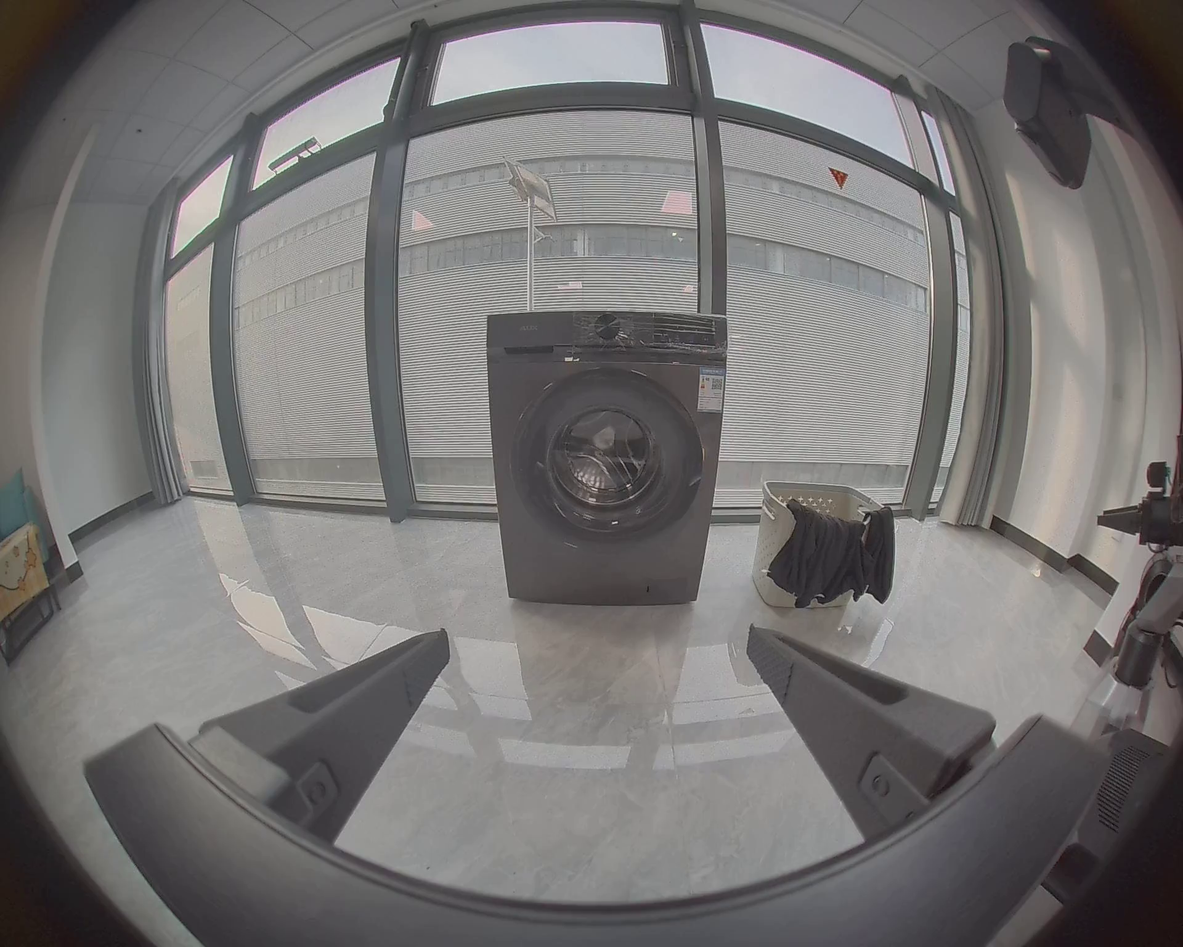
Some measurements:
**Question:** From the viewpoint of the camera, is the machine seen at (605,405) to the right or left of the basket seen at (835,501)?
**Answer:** left

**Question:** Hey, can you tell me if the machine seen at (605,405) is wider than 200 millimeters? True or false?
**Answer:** true

